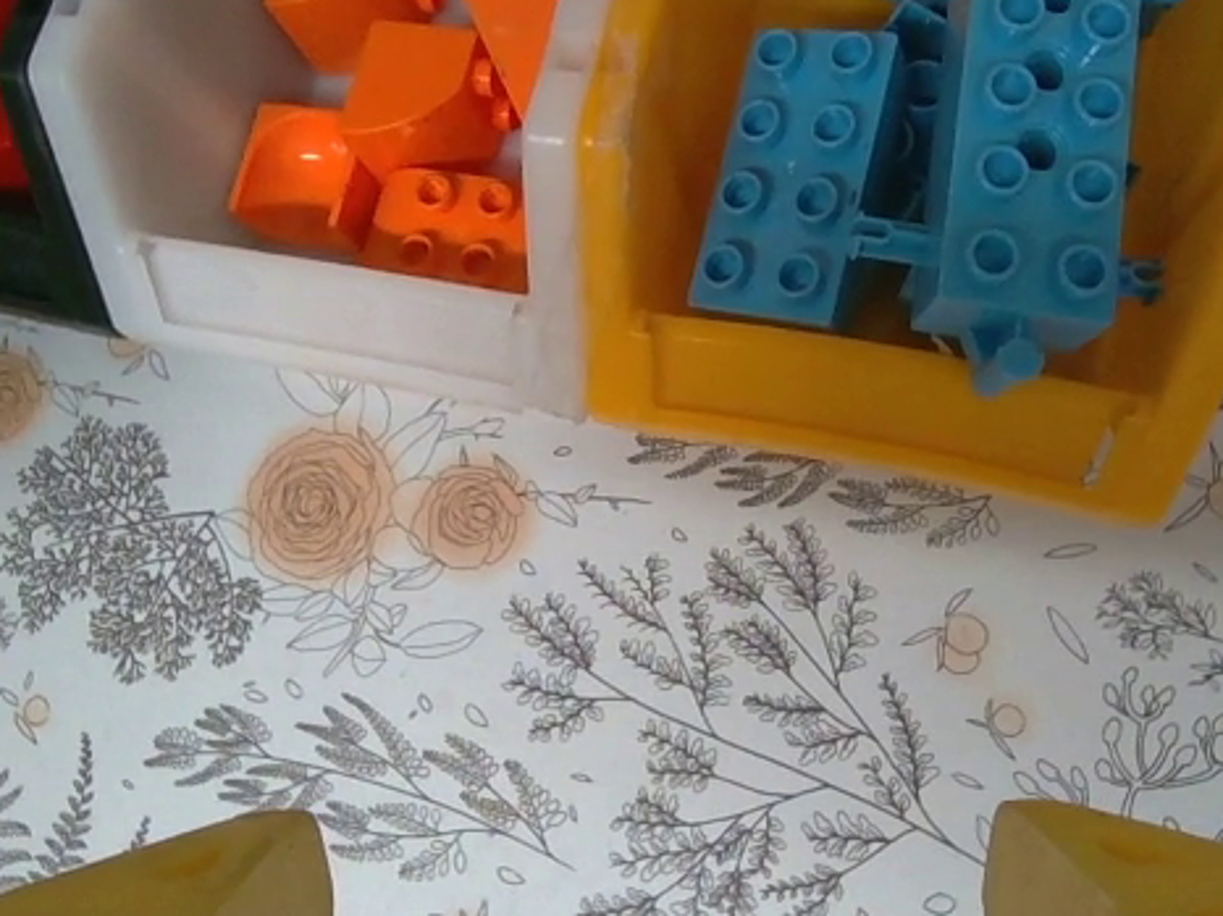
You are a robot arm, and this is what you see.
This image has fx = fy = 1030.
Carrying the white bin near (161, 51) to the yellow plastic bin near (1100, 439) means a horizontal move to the right in the frame.
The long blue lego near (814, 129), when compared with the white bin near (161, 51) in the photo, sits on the right.
